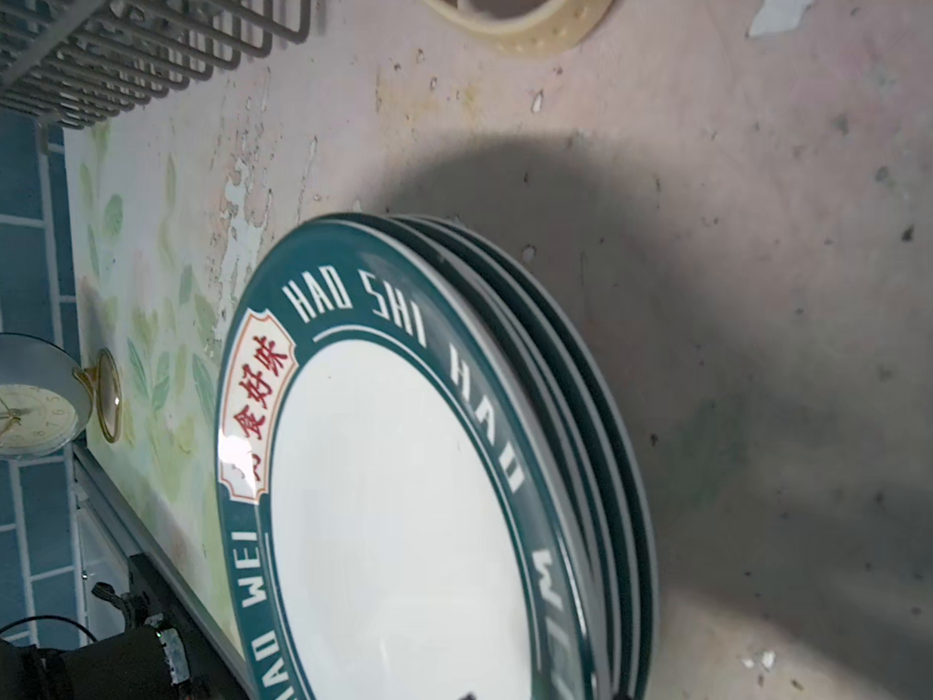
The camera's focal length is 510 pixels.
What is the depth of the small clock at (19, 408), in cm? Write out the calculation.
Actual size ≈ 9.1 cm
Edge pixels: (16, 458), (25, 335)
Size in the image = √((25 - 16)² + (458 - 335)²) = 123 px
Depth = focal length · actual size / size in the image = 510 · 9.1 / 123 = 37.7 cm
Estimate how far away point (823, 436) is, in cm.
10.3
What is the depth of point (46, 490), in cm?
52.4
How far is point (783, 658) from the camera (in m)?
0.113
